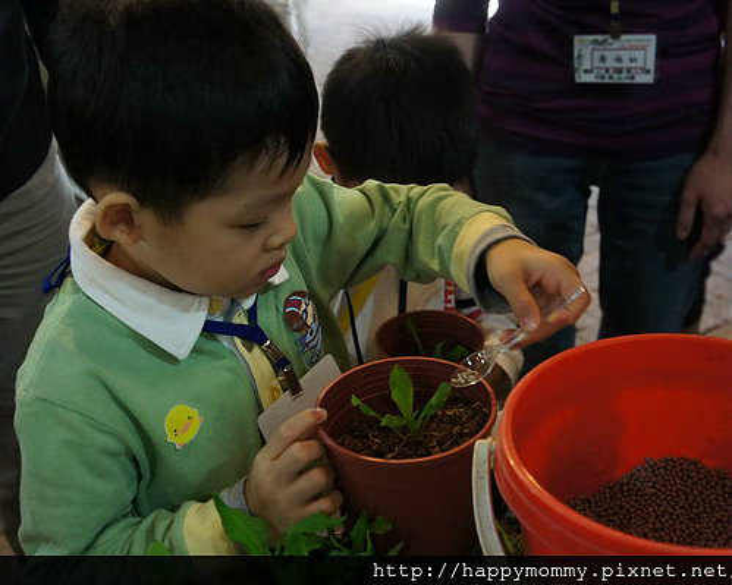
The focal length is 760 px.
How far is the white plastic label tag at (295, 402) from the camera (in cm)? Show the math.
Edges: (262, 434), (337, 365)
Actual size ≈ 10.9 cm
Size in pixels = √((337 - 262)² + (434 - 365)²) = 102 px
Distance = focal length × actual size / size in pixels = 760 × 10.9 / 102 = 81.2 cm
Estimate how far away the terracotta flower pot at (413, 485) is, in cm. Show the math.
Edges: (408, 357), (408, 555)
Actual size ≈ 17.2 cm
Size in pixels = 555 - 357 = 198 px
Distance = focal length × actual size / size in pixels = 760 × 17.2 / 198 = 66.0 cm
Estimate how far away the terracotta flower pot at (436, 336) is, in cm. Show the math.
Edges: (375, 333), (485, 338)
Actual size ≈ 15.0 cm
Size in pixels = √((485 - 375)² + (338 - 333)²) = 110 px
Distance = focal length × actual size / size in pixels = 760 × 15.0 / 110 = 103.6 cm
